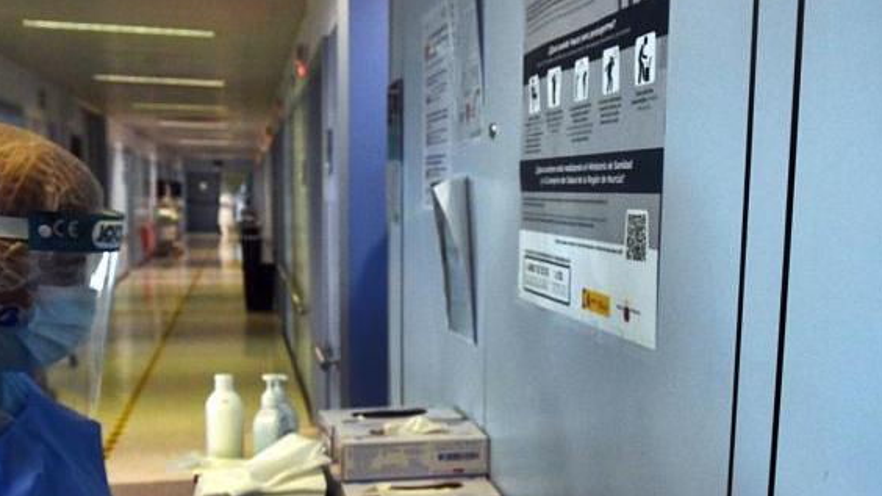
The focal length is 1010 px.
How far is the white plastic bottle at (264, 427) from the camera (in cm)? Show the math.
Edges: (264, 393), (267, 448)
Actual size ≈ 13.7 cm
Size in the image = sqrt((267 - 264)^2 + (448 - 393)^2) = 55 px
Distance from the camera = focal length * actual size / size in the image = 1010 * 13.7 / 55 = 251.6 cm
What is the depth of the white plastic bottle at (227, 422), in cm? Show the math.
Edges: (224, 373), (224, 460)
Actual size ≈ 22.2 cm
Size in the image = 460 - 373 = 87 px
Distance from the camera = focal length * actual size / size in the image = 1010 * 22.2 / 87 = 257.7 cm
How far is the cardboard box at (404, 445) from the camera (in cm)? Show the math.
Edges: (326, 445), (489, 439)
Actual size ≈ 35.0 cm
Size in the image = sqrt((489 - 326)^2 + (445 - 439)^2) = 163 px
Distance from the camera = focal length * actual size / size in the image = 1010 * 35.0 / 163 = 216.9 cm
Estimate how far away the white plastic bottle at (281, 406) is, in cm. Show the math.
Edges: (271, 372), (287, 434)
Actual size ≈ 16.3 cm
Size in the image = sqrt((287 - 271)^2 + (434 - 372)^2) = 64 px
Distance from the camera = focal length * actual size / size in the image = 1010 * 16.3 / 64 = 257.2 cm
